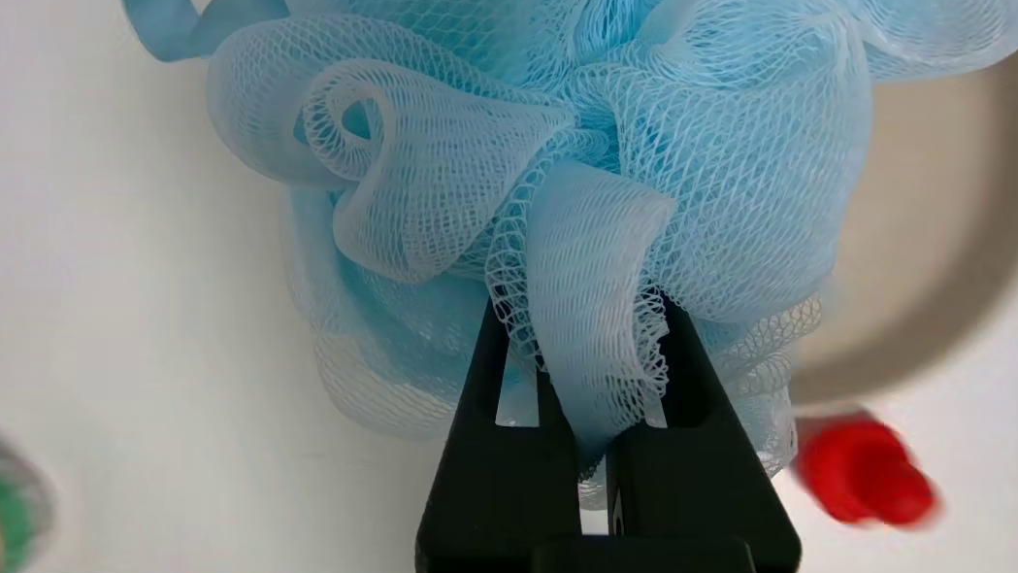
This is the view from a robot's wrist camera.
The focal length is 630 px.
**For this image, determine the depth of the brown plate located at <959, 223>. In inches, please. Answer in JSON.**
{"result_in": 11.4}

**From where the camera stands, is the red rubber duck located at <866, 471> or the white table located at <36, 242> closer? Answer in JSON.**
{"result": "red rubber duck"}

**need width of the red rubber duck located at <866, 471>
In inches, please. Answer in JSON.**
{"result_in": 1.8}

